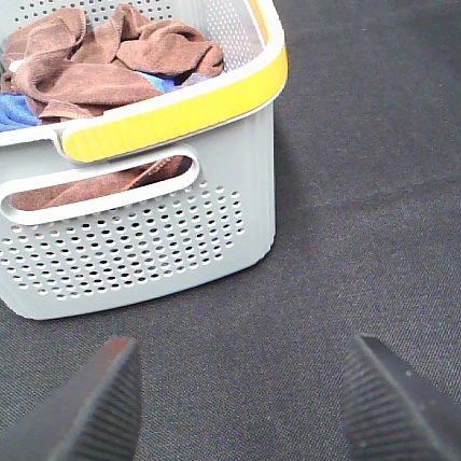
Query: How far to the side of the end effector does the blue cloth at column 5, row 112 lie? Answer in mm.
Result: Seen from the wrist camera, the blue cloth at column 5, row 112 is offset from the fingertips by 207 mm to the left.
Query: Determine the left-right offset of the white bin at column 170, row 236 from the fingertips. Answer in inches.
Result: To line the gripper up with the white bin at column 170, row 236, it needs to move 2 in to the left.
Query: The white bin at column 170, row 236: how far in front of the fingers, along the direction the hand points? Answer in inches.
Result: The axial distance from the jaws to the white bin at column 170, row 236 is 10 in.
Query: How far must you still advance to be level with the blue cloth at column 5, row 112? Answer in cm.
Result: The approach depth from the fingertips to the blue cloth at column 5, row 112 is about 40 cm.
